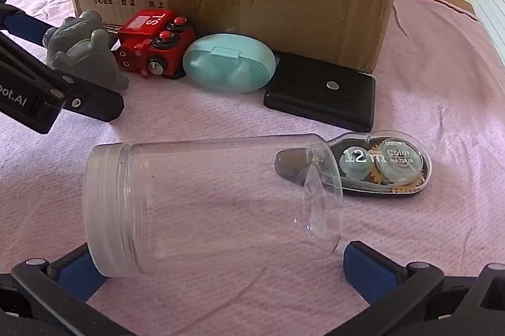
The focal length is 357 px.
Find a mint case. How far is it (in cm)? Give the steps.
Location: (228, 62)
Opposite edges: (182, 57), (275, 69)
Apparent size = √((275 - 182)² + (69 - 57)²) = 94 px
True size ≈ 5.8 cm
Depth = focal length · true size / apparent size = 357 · 5.8 / 94 = 22.0 cm
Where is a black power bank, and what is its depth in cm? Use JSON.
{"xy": [321, 95], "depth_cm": 20.9}
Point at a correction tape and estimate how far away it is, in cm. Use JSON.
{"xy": [385, 164], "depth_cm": 17.4}
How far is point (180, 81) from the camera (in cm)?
22.7
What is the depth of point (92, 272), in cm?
11.3
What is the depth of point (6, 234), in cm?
15.2
